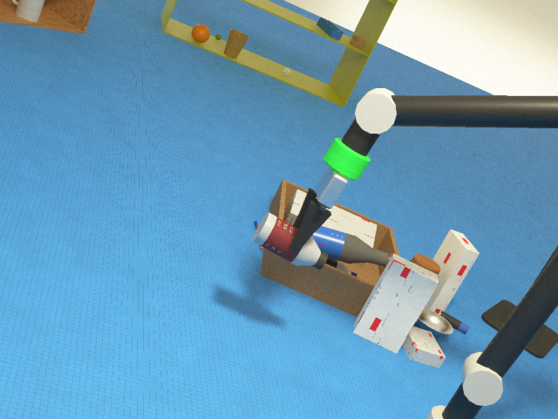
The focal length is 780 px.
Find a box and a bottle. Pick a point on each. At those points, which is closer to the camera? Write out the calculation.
Box: at (395, 303), depth ~ 147.8 cm
Bottle: at (282, 240), depth ~ 125.5 cm
Depths: 125.5 < 147.8
Closer to the camera: bottle
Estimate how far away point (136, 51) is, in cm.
267.8
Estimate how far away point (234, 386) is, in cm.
117.9
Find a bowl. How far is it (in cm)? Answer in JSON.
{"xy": [434, 323], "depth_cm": 170.1}
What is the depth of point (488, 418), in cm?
144.4
